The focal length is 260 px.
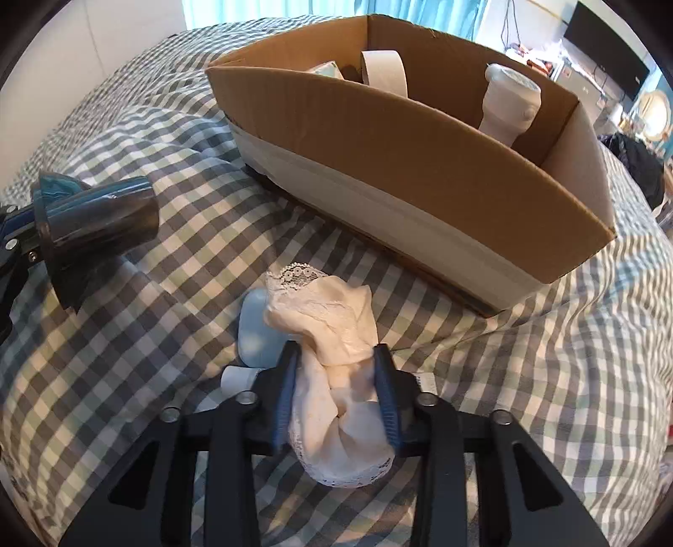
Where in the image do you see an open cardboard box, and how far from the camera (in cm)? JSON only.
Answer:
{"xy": [421, 168], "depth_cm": 8.6}

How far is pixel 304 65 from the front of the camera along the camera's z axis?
15.3cm

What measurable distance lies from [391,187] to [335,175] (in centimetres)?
3.0

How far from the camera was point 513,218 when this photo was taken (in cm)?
7.5

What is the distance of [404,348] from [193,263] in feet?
0.441

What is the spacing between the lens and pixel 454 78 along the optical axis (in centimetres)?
16.6

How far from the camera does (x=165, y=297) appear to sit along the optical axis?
120 millimetres

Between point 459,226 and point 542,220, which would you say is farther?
point 459,226

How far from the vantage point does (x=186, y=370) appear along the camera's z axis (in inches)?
4.60

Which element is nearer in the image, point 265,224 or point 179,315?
point 179,315

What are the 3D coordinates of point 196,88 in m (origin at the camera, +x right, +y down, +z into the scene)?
(-0.143, -0.199, 0.181)

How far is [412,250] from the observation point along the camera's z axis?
0.447 ft

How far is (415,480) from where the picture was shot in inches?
3.41

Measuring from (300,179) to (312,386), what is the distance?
109 millimetres

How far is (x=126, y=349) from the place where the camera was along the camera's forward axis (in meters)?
0.097

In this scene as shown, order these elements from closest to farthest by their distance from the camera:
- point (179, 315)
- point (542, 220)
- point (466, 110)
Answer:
1. point (542, 220)
2. point (179, 315)
3. point (466, 110)

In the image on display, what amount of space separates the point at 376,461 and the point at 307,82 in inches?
5.72

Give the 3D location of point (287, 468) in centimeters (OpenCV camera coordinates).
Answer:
(-2.4, 9.1, 10.2)

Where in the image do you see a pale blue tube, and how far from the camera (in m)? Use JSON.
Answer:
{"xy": [257, 333], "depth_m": 0.137}

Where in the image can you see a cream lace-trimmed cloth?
[332,337]
